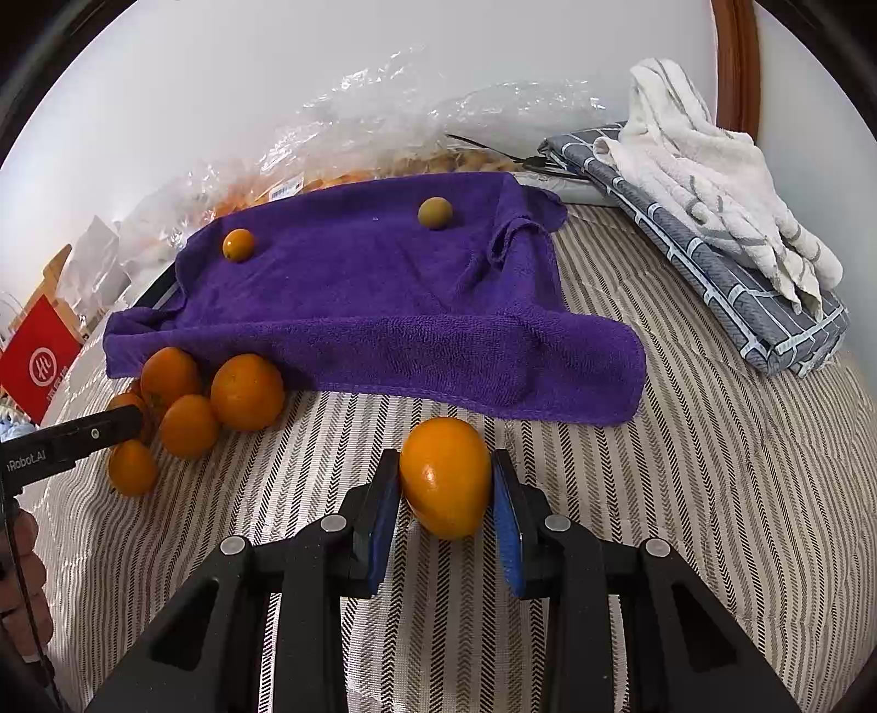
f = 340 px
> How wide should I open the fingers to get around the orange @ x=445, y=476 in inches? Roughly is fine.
1 inch
